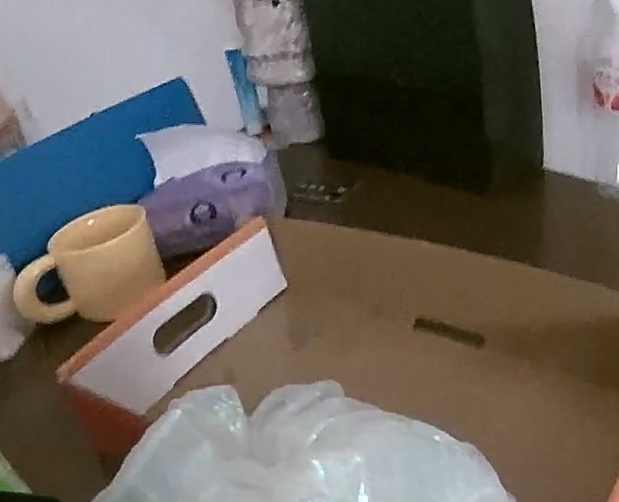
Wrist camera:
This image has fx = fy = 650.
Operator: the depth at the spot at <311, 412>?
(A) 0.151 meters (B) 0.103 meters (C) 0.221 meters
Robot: (A)
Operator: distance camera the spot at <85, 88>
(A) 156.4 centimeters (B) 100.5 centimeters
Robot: (A)
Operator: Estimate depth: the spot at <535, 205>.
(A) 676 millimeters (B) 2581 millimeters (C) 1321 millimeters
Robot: (A)
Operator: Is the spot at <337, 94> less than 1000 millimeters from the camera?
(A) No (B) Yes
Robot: (B)
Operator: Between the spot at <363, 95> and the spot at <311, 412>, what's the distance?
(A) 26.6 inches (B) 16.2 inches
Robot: (A)
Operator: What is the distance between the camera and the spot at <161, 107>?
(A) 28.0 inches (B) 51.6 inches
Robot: (A)
